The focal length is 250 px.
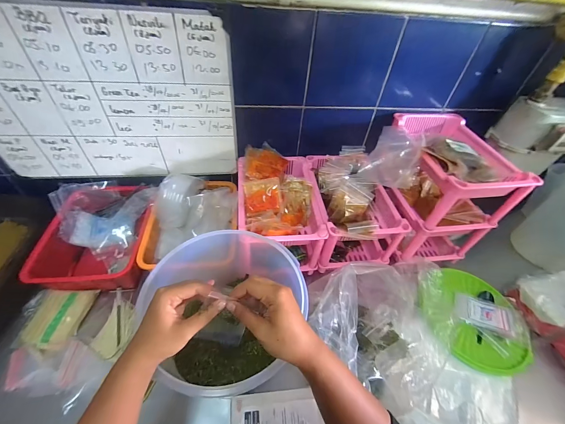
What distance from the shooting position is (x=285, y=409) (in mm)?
448

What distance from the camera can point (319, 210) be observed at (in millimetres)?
636

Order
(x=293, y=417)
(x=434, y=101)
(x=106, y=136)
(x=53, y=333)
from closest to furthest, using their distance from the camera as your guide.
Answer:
(x=293, y=417)
(x=53, y=333)
(x=106, y=136)
(x=434, y=101)

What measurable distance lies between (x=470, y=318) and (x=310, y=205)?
492 millimetres

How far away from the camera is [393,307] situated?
23.50 inches

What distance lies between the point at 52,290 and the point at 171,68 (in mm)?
588

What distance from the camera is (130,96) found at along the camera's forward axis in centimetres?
56.9

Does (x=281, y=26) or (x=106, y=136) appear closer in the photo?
(x=281, y=26)

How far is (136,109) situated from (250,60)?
29.2cm

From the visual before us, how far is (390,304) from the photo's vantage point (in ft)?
1.963

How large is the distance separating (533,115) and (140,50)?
94.7 cm

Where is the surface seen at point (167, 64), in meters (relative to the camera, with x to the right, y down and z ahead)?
(-0.246, -0.316, 0.538)

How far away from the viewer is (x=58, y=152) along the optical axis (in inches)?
25.57

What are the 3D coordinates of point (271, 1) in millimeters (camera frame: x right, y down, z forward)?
(-22, -412, 493)

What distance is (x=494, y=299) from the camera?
2.273ft

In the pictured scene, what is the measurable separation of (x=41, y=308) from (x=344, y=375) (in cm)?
68.6

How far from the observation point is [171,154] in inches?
27.26

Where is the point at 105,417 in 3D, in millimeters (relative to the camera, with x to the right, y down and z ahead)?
(-189, 219, 269)

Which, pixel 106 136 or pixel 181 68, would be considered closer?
pixel 181 68

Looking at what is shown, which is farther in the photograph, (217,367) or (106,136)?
(106,136)

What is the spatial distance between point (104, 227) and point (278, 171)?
54.4 cm

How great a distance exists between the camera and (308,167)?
744mm

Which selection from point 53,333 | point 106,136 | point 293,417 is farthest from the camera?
point 106,136
